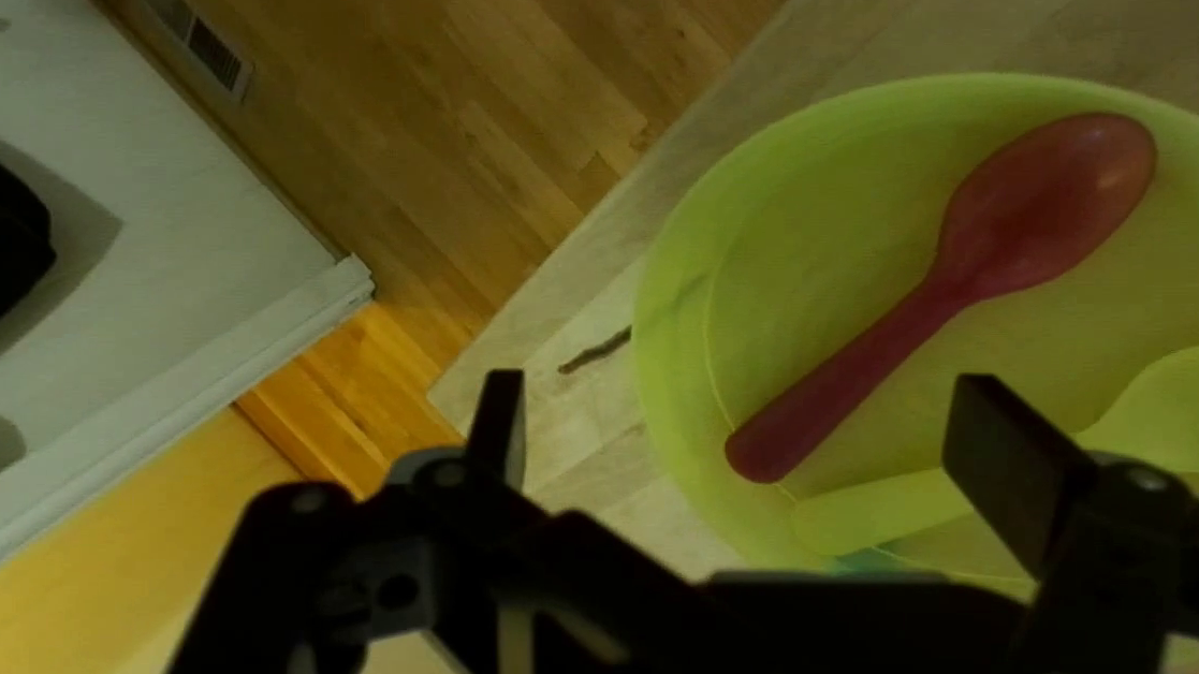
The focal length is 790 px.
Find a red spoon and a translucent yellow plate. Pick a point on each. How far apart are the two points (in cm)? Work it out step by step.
Red spoon: pixel (1048, 195), depth ≈ 17.9 cm
Translucent yellow plate: pixel (790, 249), depth ≈ 23.4 cm
Offset across the image ≈ 4.5 cm
Depth offset = 23.4 - 17.9 = 5.5 cm
Total distance = √(offset across the image² + depth offset²) = √(4.5² + 5.5²) = 7.1 cm
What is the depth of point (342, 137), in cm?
162.7
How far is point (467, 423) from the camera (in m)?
0.360
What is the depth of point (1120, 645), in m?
0.075
